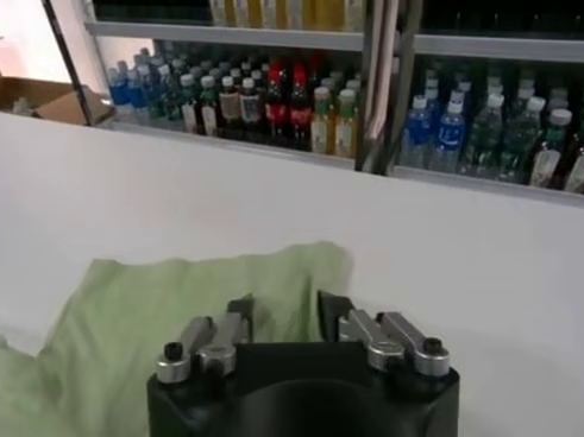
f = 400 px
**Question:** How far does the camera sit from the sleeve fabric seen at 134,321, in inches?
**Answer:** That's 9.0 inches.

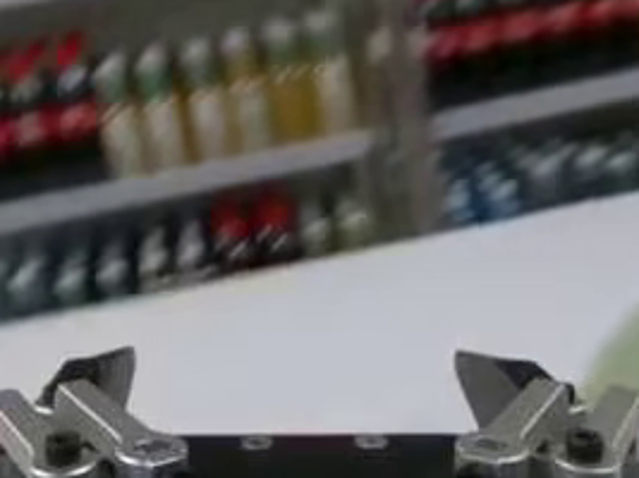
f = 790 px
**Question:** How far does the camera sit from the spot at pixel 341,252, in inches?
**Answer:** That's 55.1 inches.

